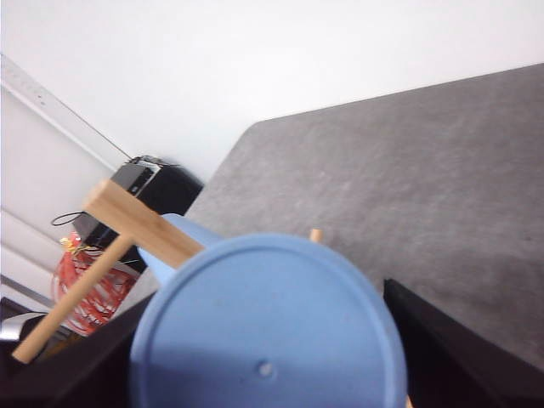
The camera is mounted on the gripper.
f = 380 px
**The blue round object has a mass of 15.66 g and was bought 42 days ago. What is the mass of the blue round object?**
15.66 g

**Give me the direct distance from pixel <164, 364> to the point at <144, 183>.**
1.711 meters

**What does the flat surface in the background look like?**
Plain, matte grey

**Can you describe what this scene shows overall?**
A large rounded blue object fills the bottom of the view, with dark gripper parts on either side of it. Behind it are light wooden pieces, a black boxy item and a tangle of red strands on the left. A grey surface stretches back to a pale wall.

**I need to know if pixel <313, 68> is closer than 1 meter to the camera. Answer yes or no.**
yes

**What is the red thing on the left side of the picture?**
It is a tangled bundle of red strands that looks like cord or netting.

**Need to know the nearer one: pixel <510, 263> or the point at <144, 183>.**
pixel <510, 263>

